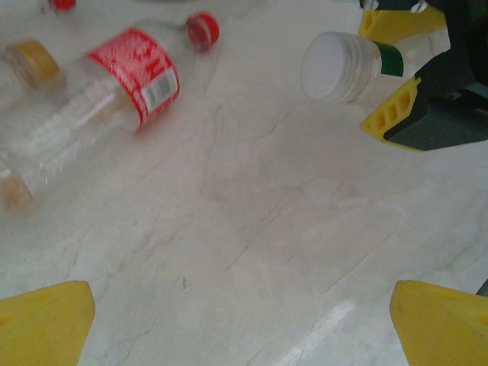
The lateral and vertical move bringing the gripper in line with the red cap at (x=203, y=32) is 33 mm to the left and 78 mm up.
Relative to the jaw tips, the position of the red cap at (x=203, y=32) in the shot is higher.
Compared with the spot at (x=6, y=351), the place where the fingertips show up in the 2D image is higher.
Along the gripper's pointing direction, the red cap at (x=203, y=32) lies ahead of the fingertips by 237 mm.
